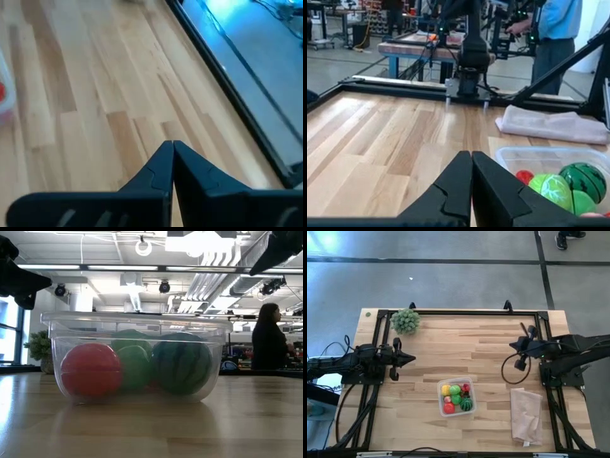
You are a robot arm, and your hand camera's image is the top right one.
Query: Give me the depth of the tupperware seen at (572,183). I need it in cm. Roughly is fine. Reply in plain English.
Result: From the lens, the tupperware seen at (572,183) is about 34cm away.
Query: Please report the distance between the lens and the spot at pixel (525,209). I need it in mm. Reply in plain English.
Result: The spot at pixel (525,209) is at a depth of 61mm.
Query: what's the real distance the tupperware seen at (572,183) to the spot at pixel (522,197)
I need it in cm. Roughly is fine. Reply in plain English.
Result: The real-world distance between the tupperware seen at (572,183) and the spot at pixel (522,197) is approximately 31cm.
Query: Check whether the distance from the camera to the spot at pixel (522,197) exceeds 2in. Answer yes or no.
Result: yes
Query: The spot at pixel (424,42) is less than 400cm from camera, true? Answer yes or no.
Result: yes
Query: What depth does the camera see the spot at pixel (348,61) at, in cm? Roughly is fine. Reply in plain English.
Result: Along the camera's viewing axis, the spot at pixel (348,61) is 433cm out.
